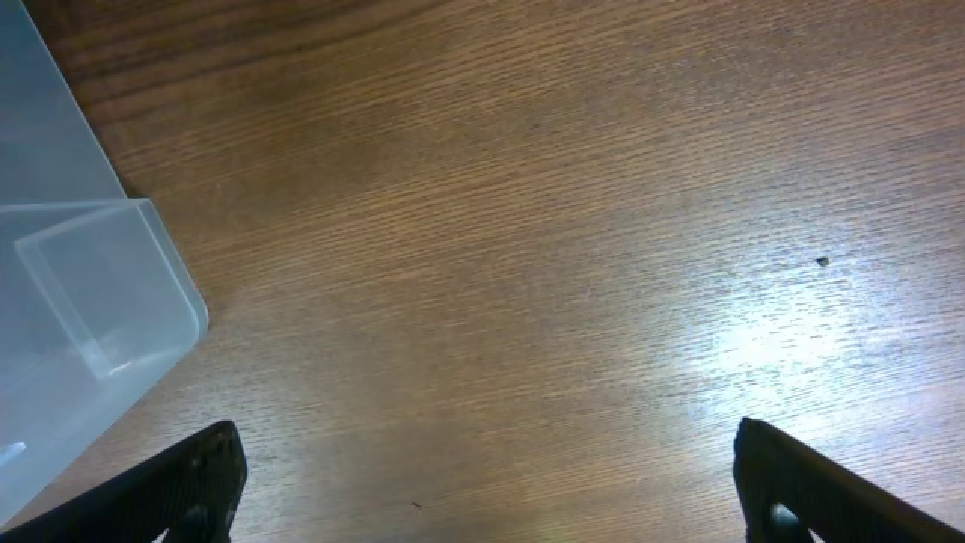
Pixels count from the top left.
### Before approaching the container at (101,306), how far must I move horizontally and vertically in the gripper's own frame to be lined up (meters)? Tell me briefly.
Shift 0.185 m left and 0.044 m down.

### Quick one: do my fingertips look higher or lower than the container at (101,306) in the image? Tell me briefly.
In the image, the fingertips appear lower than the container at (101,306).

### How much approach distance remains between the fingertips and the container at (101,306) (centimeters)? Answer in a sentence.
The gripper's remaining advance to be level with the container at (101,306) is 13.5 cm.

